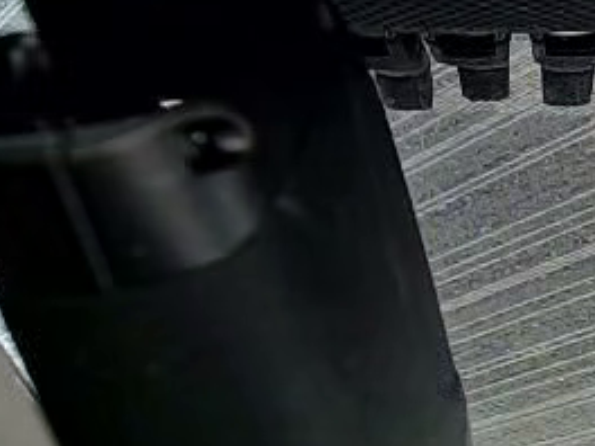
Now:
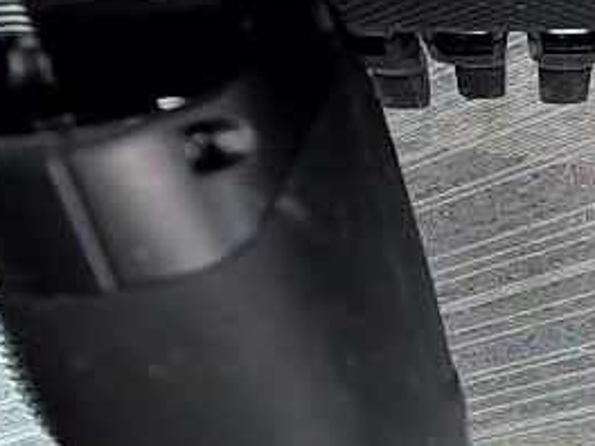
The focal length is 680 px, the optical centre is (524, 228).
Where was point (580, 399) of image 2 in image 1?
out of view
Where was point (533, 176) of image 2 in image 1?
out of view
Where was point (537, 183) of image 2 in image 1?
out of view
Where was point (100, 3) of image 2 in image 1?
on the gripper
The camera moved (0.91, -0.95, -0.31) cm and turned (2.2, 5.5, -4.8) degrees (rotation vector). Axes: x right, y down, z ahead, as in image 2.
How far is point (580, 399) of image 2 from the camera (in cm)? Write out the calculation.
Same point in image 1: out of view, so can't triangulate
Depth by eye ≈ 72.2 cm
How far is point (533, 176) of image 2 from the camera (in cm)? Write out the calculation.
Same point in image 1: out of view, so can't triangulate
Depth by eye ≈ 67.3 cm
